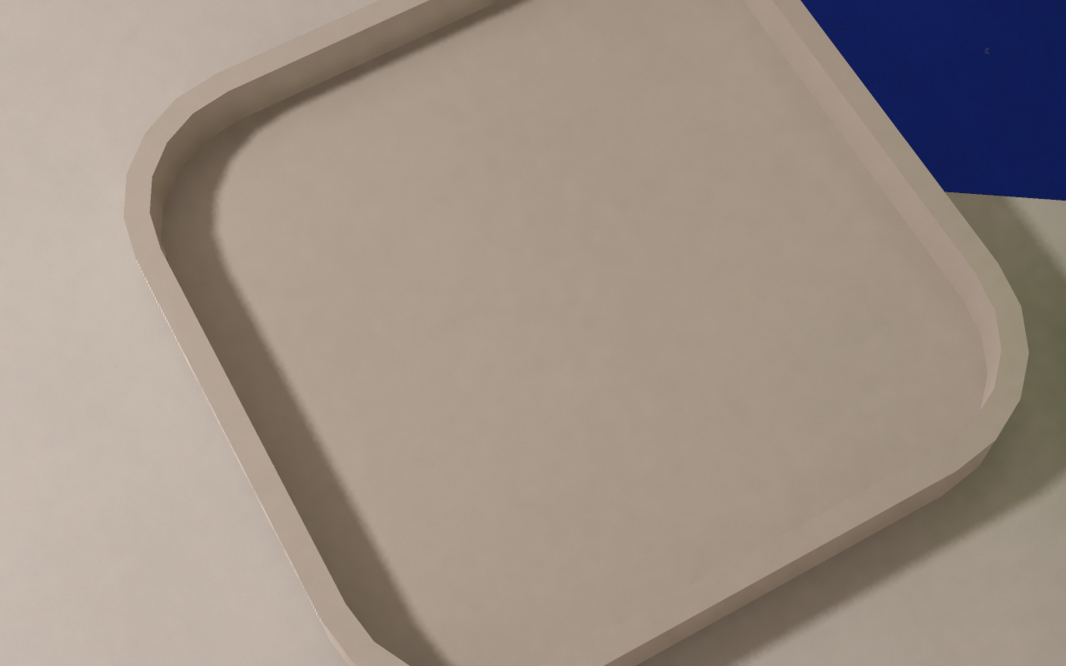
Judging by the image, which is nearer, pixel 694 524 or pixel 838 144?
pixel 694 524

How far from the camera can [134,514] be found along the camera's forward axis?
38.7 centimetres

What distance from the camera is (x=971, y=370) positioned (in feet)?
1.301

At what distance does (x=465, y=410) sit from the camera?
0.393 m

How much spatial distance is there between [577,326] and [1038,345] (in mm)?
107

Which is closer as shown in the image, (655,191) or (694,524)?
(694,524)

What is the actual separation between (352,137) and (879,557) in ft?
0.527

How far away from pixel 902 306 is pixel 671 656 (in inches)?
3.91

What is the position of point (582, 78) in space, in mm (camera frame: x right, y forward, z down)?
(12, 431, -63)

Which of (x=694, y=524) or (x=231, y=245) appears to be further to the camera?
(x=231, y=245)

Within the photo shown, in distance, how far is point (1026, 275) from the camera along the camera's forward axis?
410mm

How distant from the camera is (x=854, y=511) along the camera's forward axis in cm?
36.8

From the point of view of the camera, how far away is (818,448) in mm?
389

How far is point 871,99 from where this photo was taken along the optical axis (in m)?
0.412

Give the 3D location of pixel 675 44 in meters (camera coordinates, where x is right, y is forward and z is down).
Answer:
(0.036, 0.435, -0.072)

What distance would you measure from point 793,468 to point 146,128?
179 mm

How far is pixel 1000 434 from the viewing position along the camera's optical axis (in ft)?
1.290

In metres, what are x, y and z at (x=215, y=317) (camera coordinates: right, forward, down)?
(-0.074, 0.403, -0.004)

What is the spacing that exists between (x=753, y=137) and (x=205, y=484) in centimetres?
15.5

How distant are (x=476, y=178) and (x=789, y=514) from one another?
111mm

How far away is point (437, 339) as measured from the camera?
40.1 cm
